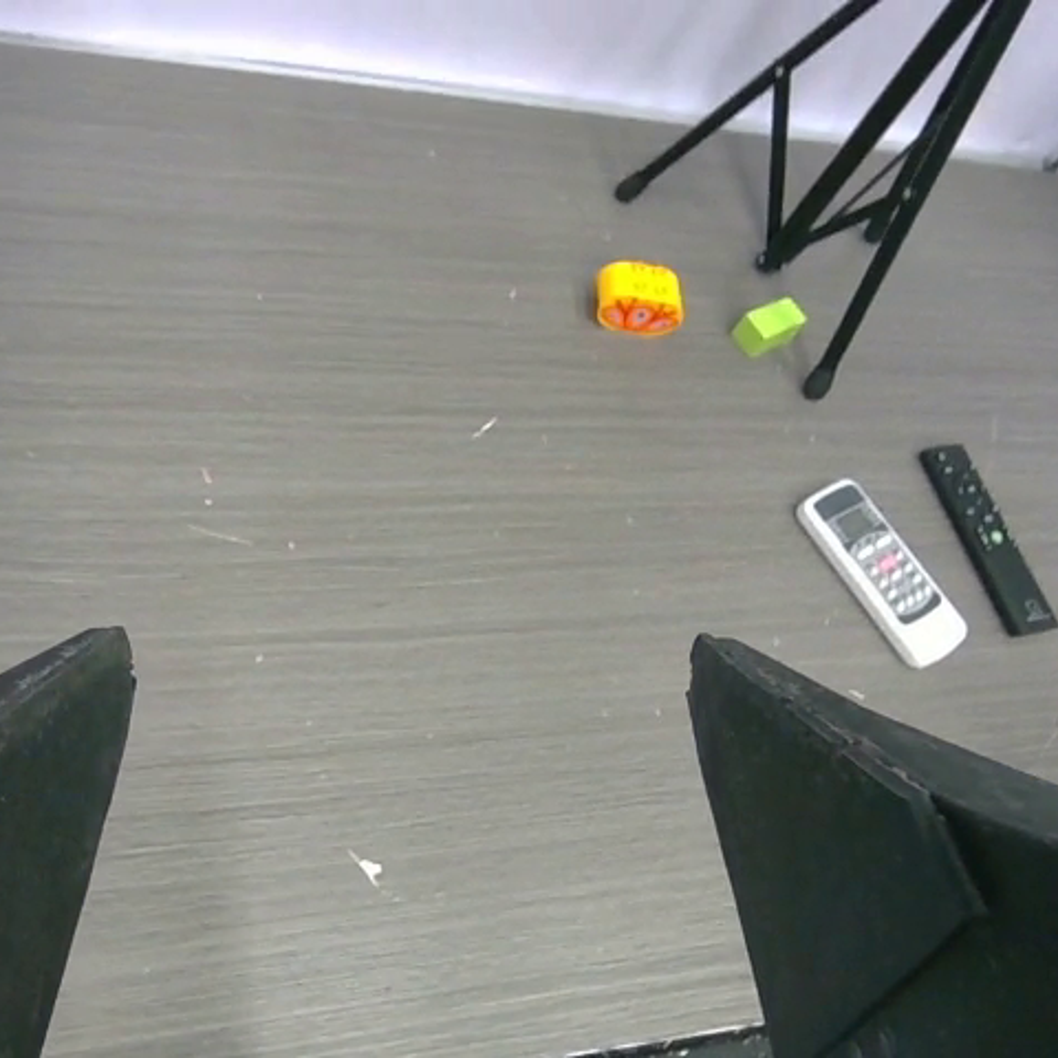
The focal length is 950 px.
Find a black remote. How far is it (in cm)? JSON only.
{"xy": [986, 538], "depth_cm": 68.4}
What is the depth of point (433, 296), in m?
0.681
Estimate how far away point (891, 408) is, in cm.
74.1
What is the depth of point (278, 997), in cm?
45.6
